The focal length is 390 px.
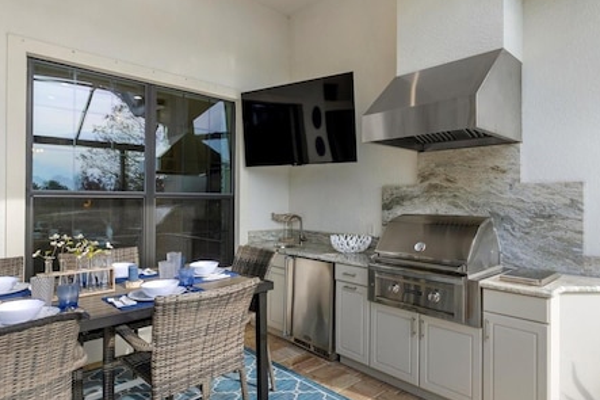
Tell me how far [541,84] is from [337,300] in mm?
2195

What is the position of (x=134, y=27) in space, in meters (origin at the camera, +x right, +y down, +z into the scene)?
(-1.41, -1.48, 3.62)

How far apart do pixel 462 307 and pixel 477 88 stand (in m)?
1.33

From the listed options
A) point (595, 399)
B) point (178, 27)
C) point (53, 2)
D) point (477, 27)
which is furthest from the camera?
point (178, 27)

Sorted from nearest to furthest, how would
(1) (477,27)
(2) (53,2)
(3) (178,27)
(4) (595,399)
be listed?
(4) (595,399) < (1) (477,27) < (2) (53,2) < (3) (178,27)

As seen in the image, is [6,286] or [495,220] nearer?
[6,286]

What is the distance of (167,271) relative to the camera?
244 cm

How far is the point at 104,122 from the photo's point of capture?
138 inches

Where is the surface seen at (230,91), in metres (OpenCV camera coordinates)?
(-0.70, -1.13, 4.23)

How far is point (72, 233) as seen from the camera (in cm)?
332

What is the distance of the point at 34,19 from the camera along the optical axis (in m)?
3.13

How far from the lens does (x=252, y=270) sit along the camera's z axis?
9.51ft

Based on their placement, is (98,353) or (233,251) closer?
(98,353)

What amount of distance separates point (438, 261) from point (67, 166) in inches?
116

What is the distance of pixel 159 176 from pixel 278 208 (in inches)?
54.2

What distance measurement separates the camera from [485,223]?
256 cm

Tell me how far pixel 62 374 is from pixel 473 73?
8.66 ft

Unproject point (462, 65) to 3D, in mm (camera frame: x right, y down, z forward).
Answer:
(1122, -916, 2612)

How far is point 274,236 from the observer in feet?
15.0

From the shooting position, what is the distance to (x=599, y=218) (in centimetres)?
230

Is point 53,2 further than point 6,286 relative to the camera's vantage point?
Yes

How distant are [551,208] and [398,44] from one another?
1696 mm

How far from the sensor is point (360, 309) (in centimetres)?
295
